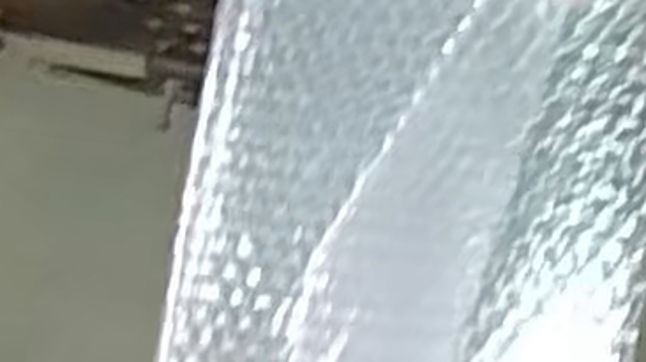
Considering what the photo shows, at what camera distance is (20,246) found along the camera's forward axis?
4.659ft

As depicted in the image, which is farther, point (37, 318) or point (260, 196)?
point (37, 318)

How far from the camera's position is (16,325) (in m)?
1.42

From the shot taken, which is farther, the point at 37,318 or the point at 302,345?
the point at 37,318

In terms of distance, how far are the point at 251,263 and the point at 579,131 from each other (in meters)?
0.17

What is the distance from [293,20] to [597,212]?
16.9cm

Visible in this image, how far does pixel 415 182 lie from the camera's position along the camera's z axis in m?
0.58

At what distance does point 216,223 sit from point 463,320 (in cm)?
13.0

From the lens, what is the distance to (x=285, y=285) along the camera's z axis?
604 millimetres

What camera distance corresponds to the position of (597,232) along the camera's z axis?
570 millimetres

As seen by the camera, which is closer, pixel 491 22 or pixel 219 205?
pixel 491 22

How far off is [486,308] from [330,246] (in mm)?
75

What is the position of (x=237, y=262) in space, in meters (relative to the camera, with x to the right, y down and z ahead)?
(-0.040, 0.038, 0.618)

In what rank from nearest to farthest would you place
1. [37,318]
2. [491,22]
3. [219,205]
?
[491,22]
[219,205]
[37,318]

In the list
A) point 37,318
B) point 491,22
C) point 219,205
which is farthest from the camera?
point 37,318

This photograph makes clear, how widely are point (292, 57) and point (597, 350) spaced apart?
0.643ft

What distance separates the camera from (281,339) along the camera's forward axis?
1.965 ft

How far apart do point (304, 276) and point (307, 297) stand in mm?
11

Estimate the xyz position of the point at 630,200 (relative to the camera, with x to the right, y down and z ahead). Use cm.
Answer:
(13.6, 0.9, 56.5)

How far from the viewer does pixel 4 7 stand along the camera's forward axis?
1288 mm

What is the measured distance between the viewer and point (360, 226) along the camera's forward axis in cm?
58.6

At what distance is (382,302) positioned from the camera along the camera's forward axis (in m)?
0.58

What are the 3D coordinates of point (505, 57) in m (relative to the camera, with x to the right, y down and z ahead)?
(0.081, -0.055, 0.571)
